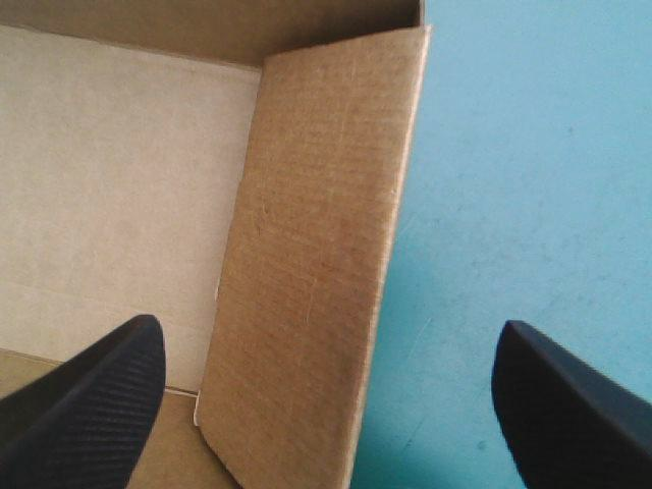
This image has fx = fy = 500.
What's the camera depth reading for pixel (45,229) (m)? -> 0.277 m
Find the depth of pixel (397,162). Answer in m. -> 0.139 m
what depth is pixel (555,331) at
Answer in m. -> 0.260 m
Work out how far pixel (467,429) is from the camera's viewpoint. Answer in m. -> 0.260 m
